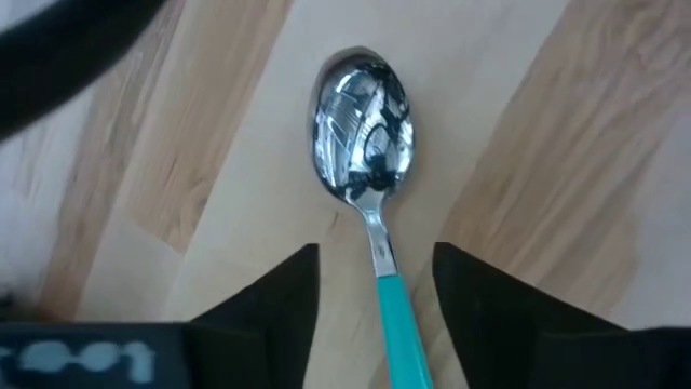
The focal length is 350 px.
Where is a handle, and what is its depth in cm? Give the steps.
Location: (394, 323)
Endpoints: (383, 336), (416, 330)
Size in pixels = sqrt((416 - 383)^2 + (336 - 330)^2) = 34 px
True size ≈ 1.1 cm
Distance = focal length * true size / size in pixels = 350 * 1.1 / 34 = 11.3 cm
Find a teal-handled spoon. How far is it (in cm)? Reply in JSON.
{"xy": [367, 119], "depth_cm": 12.2}
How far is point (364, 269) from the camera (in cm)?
14.2
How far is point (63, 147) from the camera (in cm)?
16.9
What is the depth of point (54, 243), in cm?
17.9
